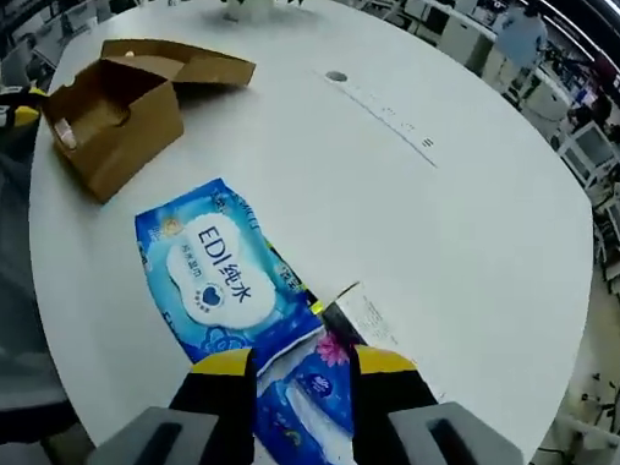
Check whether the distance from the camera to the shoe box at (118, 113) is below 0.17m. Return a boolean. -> false
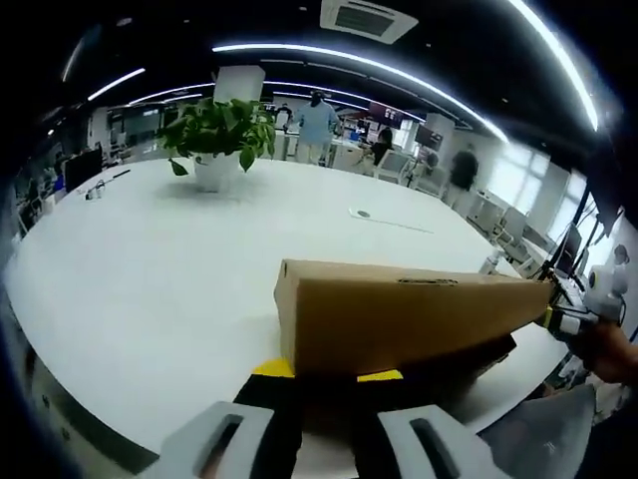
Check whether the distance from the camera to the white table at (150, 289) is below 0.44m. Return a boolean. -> true
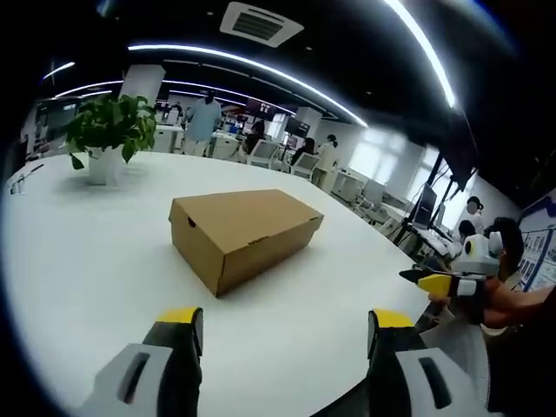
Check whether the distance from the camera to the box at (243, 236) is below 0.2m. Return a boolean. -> false
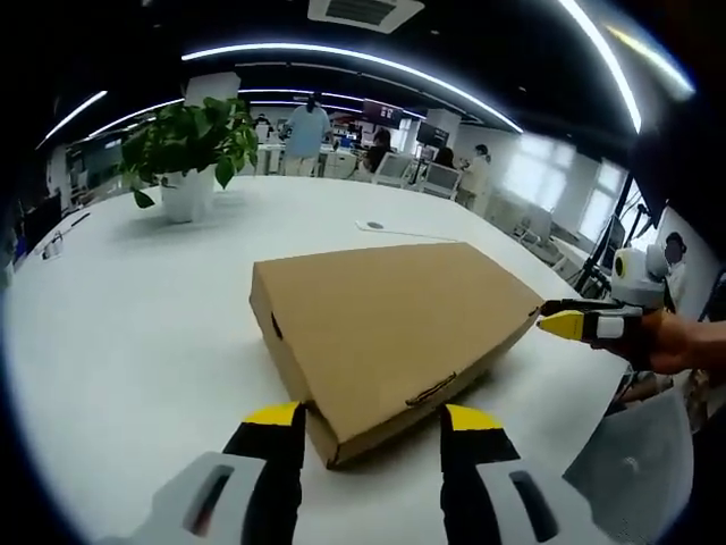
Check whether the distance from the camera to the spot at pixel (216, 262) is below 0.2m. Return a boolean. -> false
